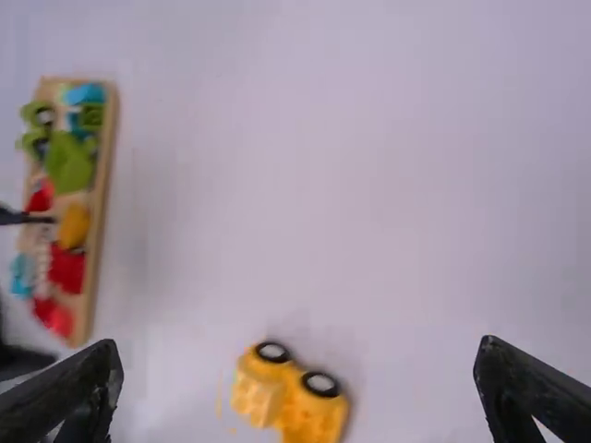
Q1. What move do the gripper fingers need, in their own frame, to reach the yellow vehicle?
A1. left by 0.1 centimeters, down by 15.7 centimeters, forward by 11.0 centimeters

